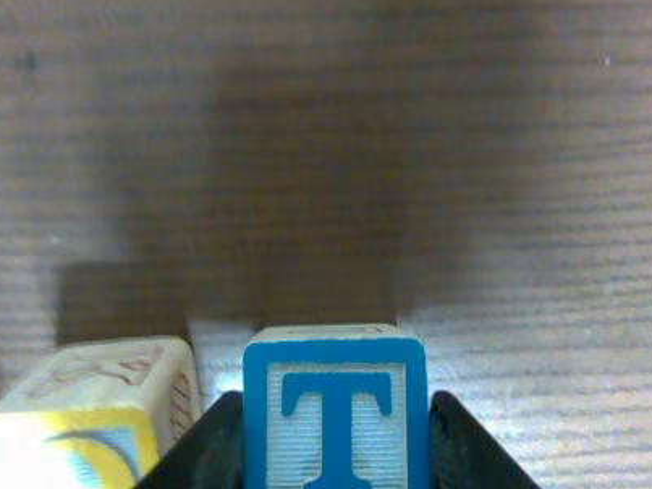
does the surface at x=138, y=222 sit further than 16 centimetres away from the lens No.
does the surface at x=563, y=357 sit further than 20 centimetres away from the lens No.
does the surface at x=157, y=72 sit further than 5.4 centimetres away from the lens Yes.
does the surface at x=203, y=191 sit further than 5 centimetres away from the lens Yes.
